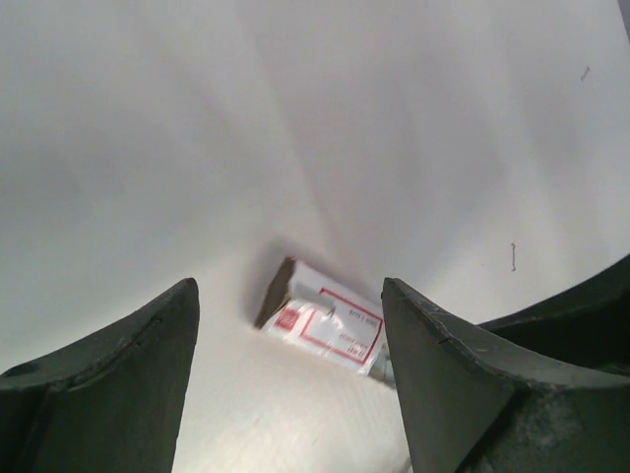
1. Which of the two, the point at (557,124) or the point at (148,27), is further from the camera?
The point at (557,124).
2. What's the z-distance of the point at (91,371) from the camera?
0.070 metres.
3. I need the depth offset of the point at (134,237) relative to the point at (22,290), please.
0.023 metres.
4. Compute the depth of the point at (279,332) in camera coordinates.
0.197 metres.
5. Check whether the distance from the camera to the point at (469,56) is below 0.15 metres.
No.
